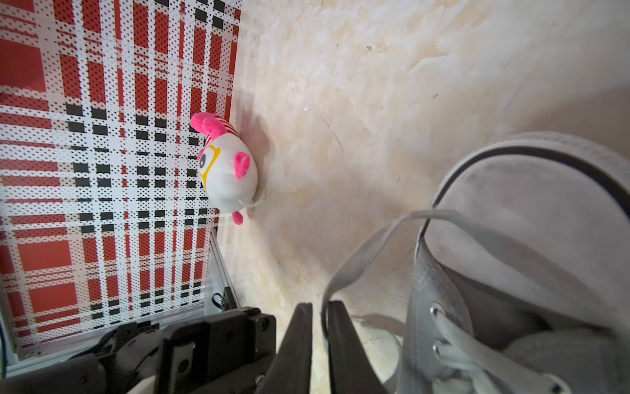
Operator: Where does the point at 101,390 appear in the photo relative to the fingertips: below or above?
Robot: below
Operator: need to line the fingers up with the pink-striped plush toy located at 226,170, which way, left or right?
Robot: left
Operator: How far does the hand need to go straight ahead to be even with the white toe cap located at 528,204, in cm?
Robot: 0.8 centimetres
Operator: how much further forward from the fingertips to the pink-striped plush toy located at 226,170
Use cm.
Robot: 24.5 centimetres
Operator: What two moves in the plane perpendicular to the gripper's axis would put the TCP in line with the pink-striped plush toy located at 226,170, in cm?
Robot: left 13.7 centimetres and down 3.1 centimetres
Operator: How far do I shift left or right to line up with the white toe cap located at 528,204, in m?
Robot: right 0.076 metres
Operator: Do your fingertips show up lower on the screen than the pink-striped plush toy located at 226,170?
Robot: yes
